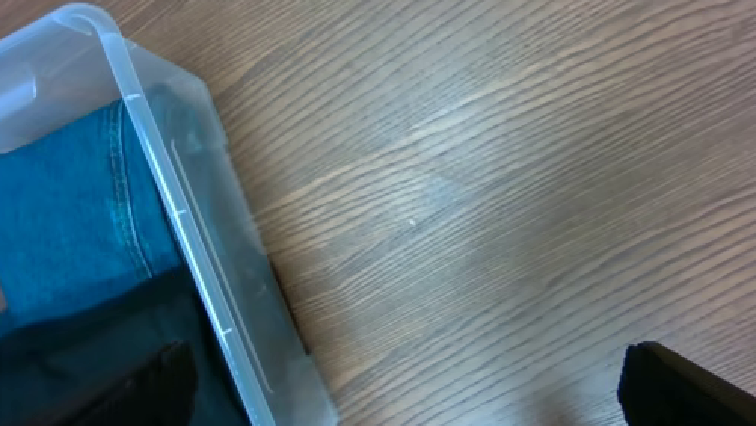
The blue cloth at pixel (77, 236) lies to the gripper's left.
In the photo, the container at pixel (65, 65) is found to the left of the gripper.
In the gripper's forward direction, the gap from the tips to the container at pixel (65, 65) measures 29.5 centimetres.
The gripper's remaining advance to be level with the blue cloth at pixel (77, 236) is 25.7 centimetres.
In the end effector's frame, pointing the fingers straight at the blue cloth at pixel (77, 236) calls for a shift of 26.1 centimetres left and 12.3 centimetres down.
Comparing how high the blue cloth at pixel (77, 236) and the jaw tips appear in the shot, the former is higher.
